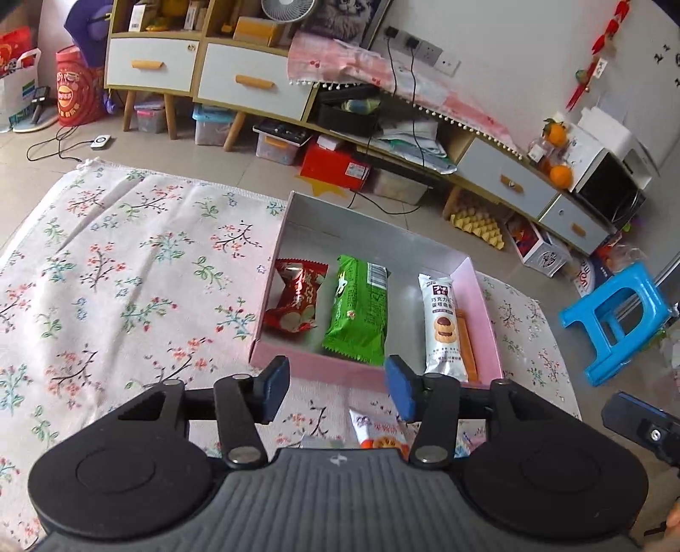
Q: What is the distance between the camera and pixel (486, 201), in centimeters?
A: 136.8 cm.
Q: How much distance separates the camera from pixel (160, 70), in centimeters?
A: 71.2 cm.
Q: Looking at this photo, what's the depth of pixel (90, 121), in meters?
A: 0.848 m.
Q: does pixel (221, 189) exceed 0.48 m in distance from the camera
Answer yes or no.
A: No.
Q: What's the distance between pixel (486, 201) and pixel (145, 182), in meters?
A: 1.445 m.
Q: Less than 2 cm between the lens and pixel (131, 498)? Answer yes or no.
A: No.
